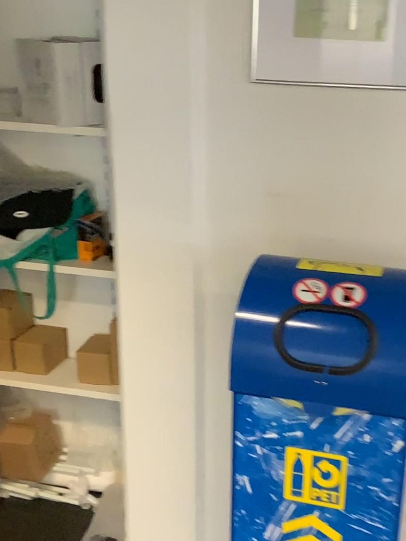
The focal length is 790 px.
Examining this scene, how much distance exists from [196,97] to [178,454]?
0.98 meters

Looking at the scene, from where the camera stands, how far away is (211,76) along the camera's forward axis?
6.27ft

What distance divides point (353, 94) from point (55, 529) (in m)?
1.63

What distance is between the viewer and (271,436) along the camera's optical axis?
5.22ft

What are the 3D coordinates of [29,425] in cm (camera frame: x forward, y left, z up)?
(270, 59, -53)

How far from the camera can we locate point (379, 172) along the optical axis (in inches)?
72.9

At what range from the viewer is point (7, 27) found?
2.41m

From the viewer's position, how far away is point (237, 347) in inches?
61.7

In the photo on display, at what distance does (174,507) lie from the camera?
229 cm

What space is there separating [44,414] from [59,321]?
374 millimetres

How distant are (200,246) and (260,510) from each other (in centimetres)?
70

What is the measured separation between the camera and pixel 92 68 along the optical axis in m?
2.28

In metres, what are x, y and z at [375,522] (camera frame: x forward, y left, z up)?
(1.58, -0.35, -0.52)

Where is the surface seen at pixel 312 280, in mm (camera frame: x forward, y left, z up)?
(1568, -217, -19)

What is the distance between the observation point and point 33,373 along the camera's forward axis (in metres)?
2.56

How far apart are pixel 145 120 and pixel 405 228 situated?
2.24ft

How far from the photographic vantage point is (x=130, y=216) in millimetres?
2063
